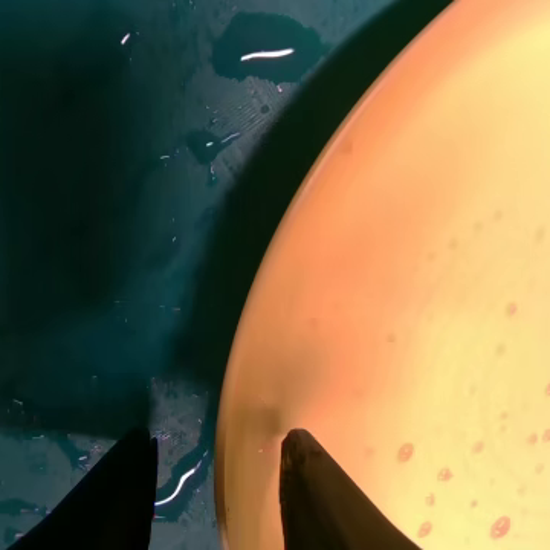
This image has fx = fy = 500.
- How far left or right of the fingertips is the plate seen at (492,306)? Use a full sentence.
- For the fingers to line up with the plate seen at (492,306), the hand should shift 5.8 centimeters right.
- Advance the TCP 4 centimeters along its approach direction: would it remain short of the plate seen at (492,306)?
- no
- What's the image-vertical offset of the plate seen at (492,306) from the gripper's line in the wrist camera? Use a full sentence.
- On the wrist cam picture, the plate seen at (492,306) is away from where the fingers aim, vertically, by 2.1 centimeters up.
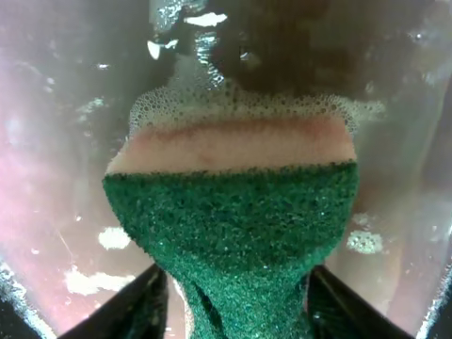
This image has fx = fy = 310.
- What's the image-vertical offset of the green sponge seen at (234,217) from the gripper's line in the wrist camera? Use a full sentence.
- On the wrist cam picture, the green sponge seen at (234,217) is away from where the fingers aim, vertically, by 3.4 centimeters up.
